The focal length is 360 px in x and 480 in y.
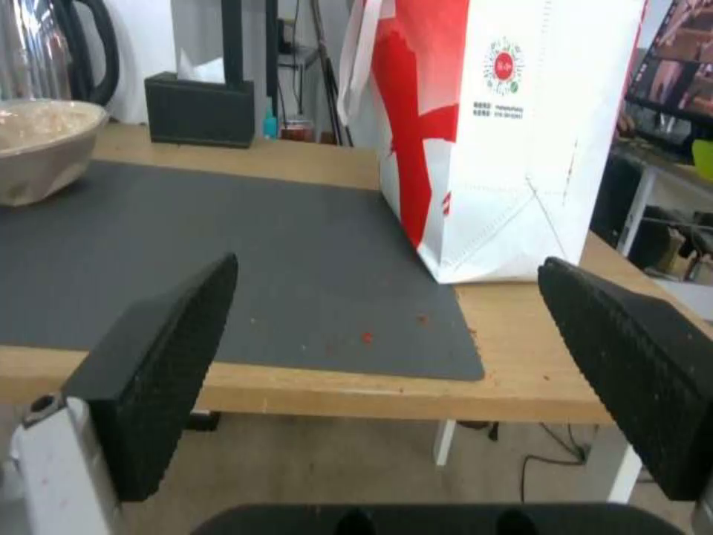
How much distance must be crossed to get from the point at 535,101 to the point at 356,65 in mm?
202

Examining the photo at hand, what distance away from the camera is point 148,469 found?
2.90 inches

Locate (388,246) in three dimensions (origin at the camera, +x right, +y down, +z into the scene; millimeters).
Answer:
(44, -19, 507)

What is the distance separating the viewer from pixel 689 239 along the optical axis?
1754mm

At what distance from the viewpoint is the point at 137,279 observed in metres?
0.379

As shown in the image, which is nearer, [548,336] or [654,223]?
[548,336]

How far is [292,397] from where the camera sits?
0.292m

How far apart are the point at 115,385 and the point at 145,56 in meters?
0.943

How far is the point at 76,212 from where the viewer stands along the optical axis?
47.7 cm

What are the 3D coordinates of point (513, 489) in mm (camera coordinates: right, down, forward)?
(541, 583, 1231)

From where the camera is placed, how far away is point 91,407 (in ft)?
0.214

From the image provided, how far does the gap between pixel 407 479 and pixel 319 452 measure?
0.998 feet

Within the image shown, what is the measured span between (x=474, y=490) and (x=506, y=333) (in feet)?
3.321

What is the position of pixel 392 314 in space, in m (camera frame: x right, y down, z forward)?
(0.038, 0.040, 0.381)

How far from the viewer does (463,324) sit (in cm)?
38.0

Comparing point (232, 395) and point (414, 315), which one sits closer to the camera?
point (232, 395)

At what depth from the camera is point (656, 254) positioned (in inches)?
67.20

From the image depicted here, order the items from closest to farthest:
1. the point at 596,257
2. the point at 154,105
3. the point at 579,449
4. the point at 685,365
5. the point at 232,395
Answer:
1. the point at 685,365
2. the point at 232,395
3. the point at 596,257
4. the point at 154,105
5. the point at 579,449

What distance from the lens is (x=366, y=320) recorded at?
0.369 metres

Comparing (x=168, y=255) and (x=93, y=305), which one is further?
(x=168, y=255)

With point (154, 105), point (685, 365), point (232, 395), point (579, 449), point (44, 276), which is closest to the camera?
point (685, 365)

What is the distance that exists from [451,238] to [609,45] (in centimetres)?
22.1

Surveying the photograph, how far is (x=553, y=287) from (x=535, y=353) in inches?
10.87
